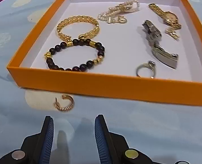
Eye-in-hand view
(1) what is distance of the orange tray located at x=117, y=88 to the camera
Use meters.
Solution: The depth is 0.147 m.
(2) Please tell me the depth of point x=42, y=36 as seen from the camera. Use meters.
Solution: Point x=42, y=36 sits about 0.216 m away.
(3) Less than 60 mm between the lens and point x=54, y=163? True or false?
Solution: false
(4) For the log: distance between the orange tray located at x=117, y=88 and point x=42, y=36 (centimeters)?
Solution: I'd say 13.1 cm.
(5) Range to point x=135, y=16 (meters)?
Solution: I'd estimate 0.251 m.
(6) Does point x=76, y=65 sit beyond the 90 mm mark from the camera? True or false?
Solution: true
